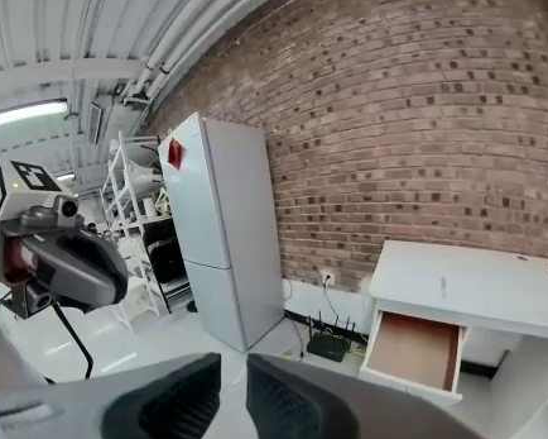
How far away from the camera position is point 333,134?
1156mm

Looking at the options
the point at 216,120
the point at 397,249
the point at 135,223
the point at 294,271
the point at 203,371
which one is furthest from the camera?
the point at 135,223

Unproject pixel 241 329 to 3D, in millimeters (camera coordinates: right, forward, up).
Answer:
(-192, 1108, -721)

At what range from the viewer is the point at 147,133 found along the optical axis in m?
2.68

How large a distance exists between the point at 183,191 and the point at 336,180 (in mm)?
940

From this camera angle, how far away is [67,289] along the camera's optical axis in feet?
0.29

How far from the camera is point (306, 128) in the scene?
4.100 feet

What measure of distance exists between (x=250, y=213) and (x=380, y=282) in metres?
0.83

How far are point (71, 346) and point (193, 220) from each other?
2070mm

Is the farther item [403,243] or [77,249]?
[403,243]

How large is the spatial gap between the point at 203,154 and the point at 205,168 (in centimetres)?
7.2

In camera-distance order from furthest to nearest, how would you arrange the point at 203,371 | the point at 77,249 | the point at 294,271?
the point at 294,271 > the point at 77,249 > the point at 203,371

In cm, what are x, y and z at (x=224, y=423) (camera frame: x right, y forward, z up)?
(-19.7, 60.4, -101.7)

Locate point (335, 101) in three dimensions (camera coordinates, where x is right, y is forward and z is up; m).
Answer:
(0.380, 1.103, 0.700)

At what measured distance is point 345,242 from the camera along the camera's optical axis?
48.39 inches

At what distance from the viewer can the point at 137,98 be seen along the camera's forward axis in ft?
6.32

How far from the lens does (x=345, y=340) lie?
1.16m

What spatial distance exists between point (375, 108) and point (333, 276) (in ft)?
3.46

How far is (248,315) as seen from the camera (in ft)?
3.81

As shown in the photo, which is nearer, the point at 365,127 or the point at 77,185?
the point at 365,127

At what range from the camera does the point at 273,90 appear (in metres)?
1.31

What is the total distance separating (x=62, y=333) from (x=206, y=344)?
6.899 feet

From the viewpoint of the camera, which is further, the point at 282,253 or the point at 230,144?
the point at 282,253
